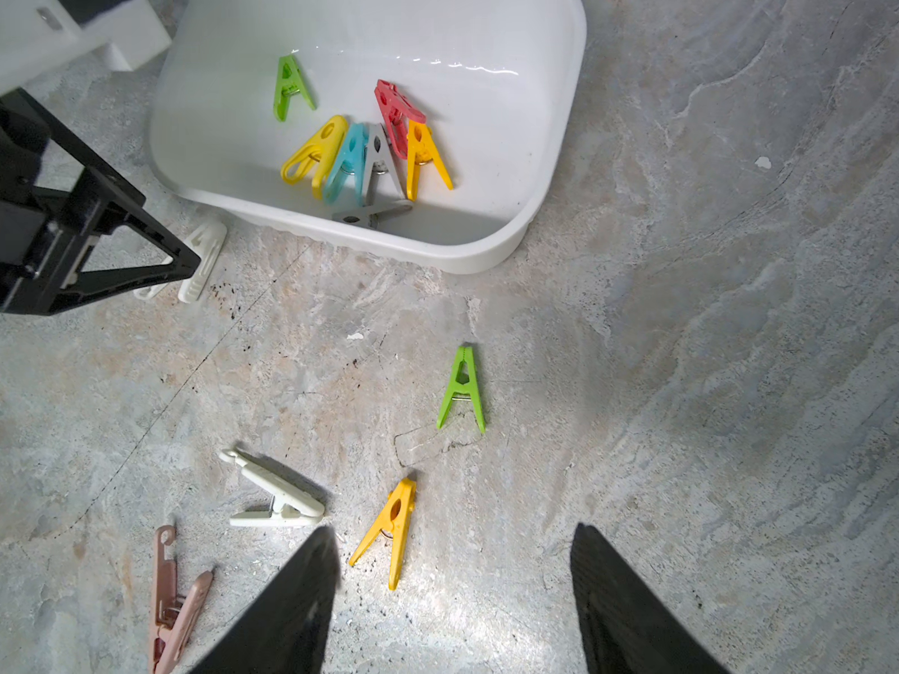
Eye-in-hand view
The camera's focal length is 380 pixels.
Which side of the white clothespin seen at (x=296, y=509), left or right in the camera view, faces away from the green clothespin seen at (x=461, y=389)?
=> Left
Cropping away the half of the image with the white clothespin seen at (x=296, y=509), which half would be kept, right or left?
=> Right
